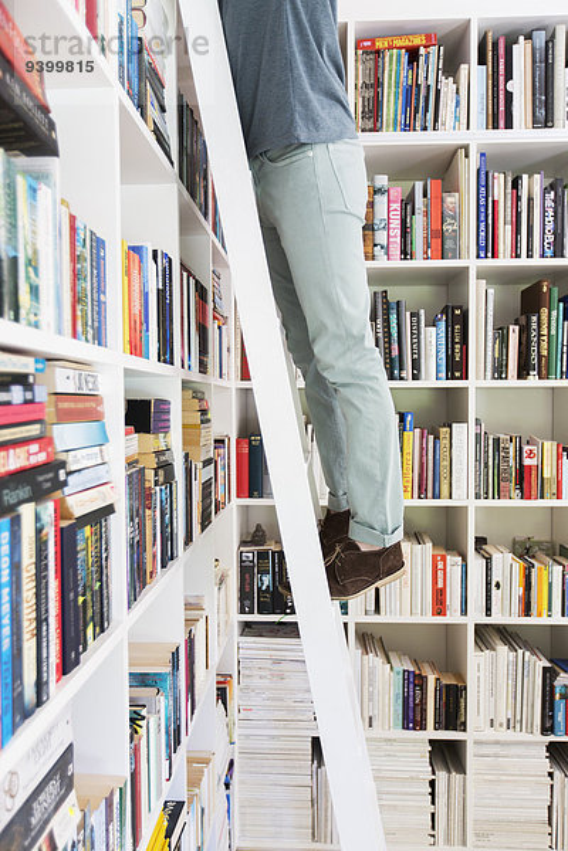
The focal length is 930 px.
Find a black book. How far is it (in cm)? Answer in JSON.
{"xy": [16, 621], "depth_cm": 115.6}
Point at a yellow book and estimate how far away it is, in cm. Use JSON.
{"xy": [125, 301], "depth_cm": 160.1}
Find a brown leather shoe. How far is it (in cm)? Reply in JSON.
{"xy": [327, 538], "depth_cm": 188.0}
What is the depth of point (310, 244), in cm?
161.0
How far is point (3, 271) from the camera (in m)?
1.15
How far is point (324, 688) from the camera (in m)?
1.50
